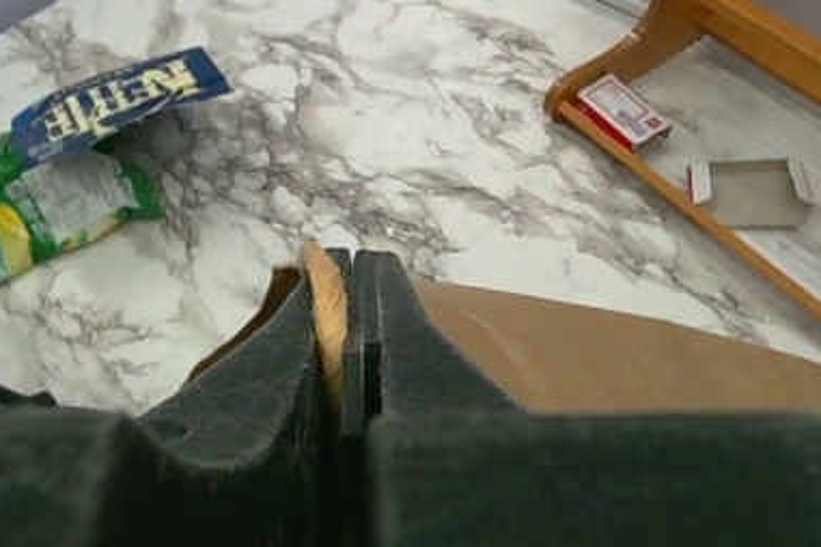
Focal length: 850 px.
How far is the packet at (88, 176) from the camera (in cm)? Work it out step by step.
Physical size ≈ 10.9 cm
Edges: (54, 94), (111, 229)
Size in the image = √((111 - 54)² + (229 - 94)²) = 147 px
Depth = focal length · physical size / size in the image = 850 · 10.9 / 147 = 63.0 cm
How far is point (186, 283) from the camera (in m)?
0.60
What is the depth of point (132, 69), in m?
0.61
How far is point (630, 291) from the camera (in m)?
0.57
